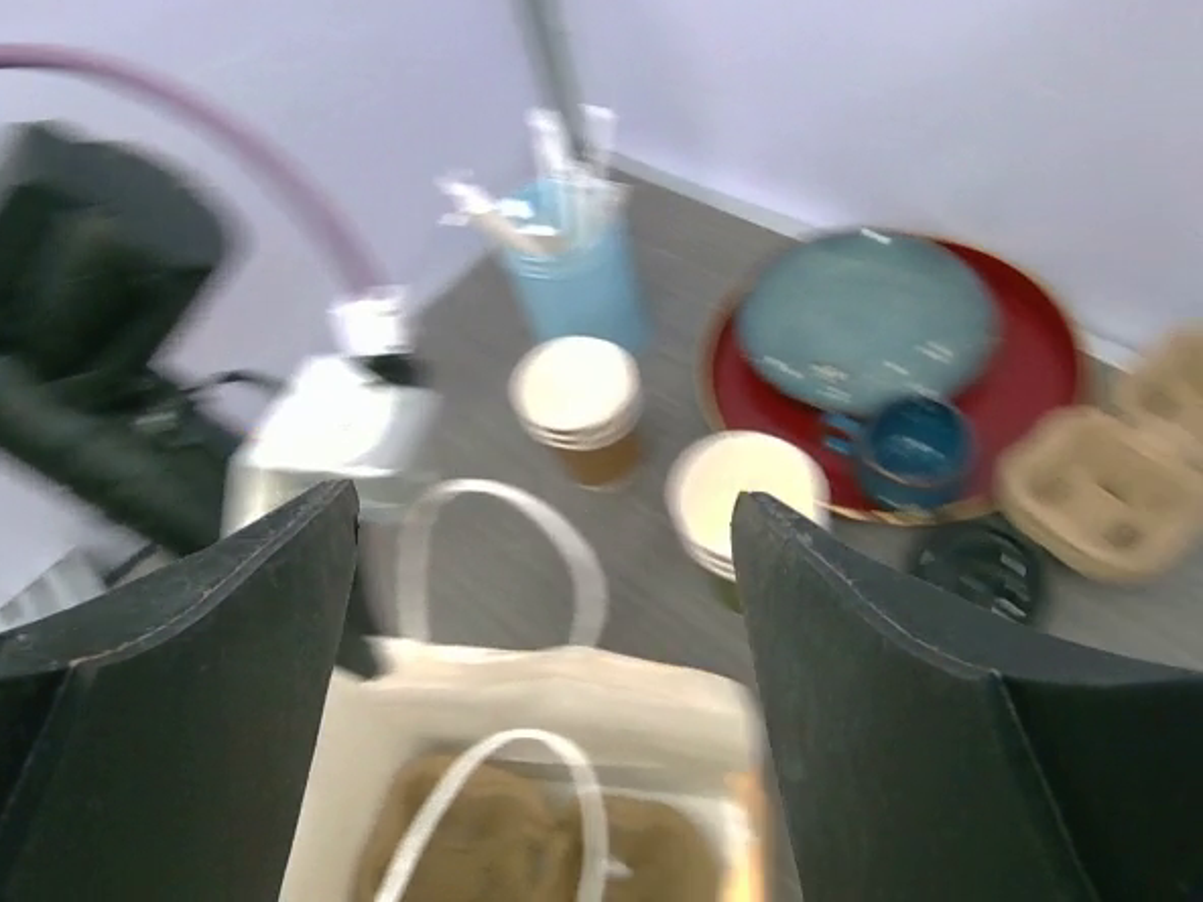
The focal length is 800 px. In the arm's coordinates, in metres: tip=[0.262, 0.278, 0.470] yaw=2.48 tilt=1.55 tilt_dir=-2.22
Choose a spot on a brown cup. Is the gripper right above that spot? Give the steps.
Brown cup: at (584, 415)
Where the gripper would land: (722, 873)
Gap right in the picture ≈ -0.060 m
Gap up in the picture ≈ 0.288 m
Picture right, in the arm's axes = (cos(yaw), sin(yaw)) = (cos(2.48), sin(2.48)) = (-0.789, 0.614)
Picture up, in the arm's axes = (-sin(yaw), cos(yaw)) = (-0.614, -0.789)
Move = gap right × picture right + gap up × picture up = -0.060 × (-0.789, 0.614) + 0.288 × (-0.614, -0.789) = (-0.129, -0.264) m
New position = tip + move = (0.262, 0.278) + (-0.129, -0.264) = (0.133, 0.014) m
Length of the move = √((-0.129)² + (-0.264)²) = 0.294 m
Lined up (within 0.02 m)? 0.294 ≥ 0.02, so no
